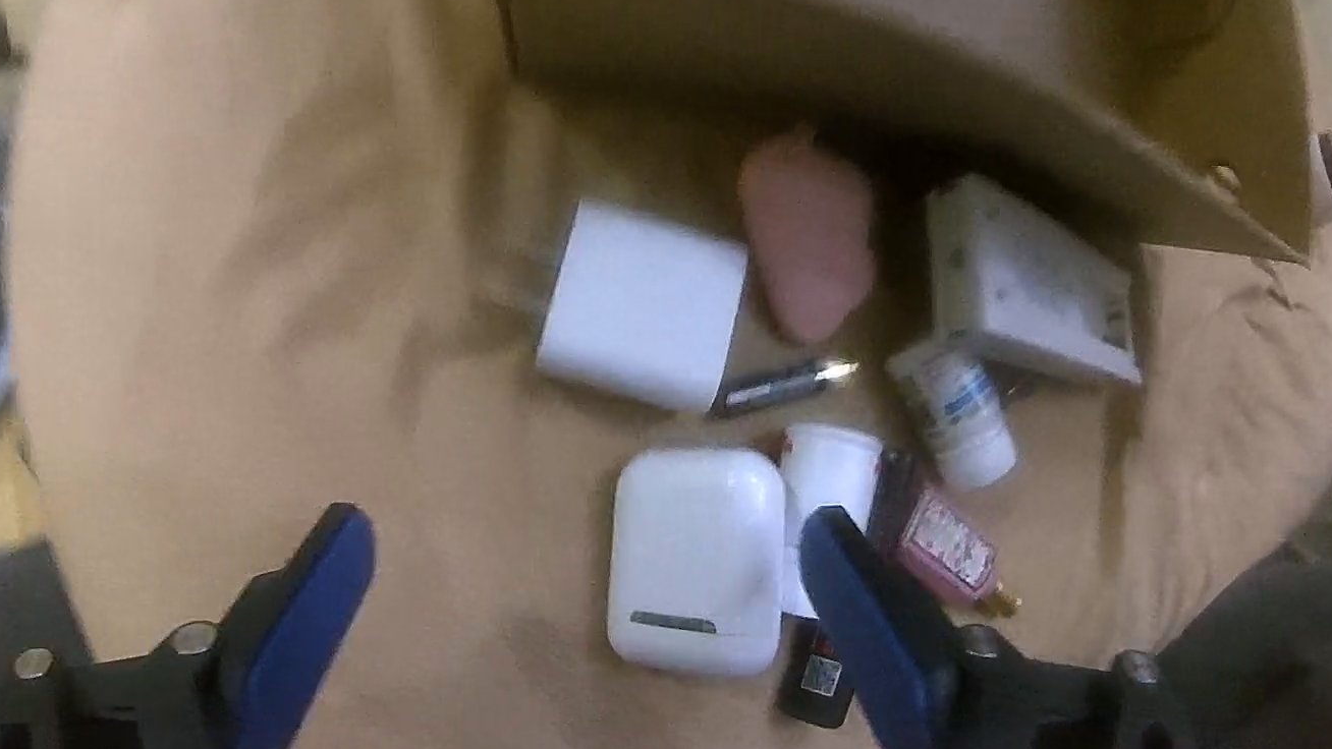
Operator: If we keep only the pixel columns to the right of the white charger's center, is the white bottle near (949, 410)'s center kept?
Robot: yes
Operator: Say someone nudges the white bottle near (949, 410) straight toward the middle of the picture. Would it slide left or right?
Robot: left
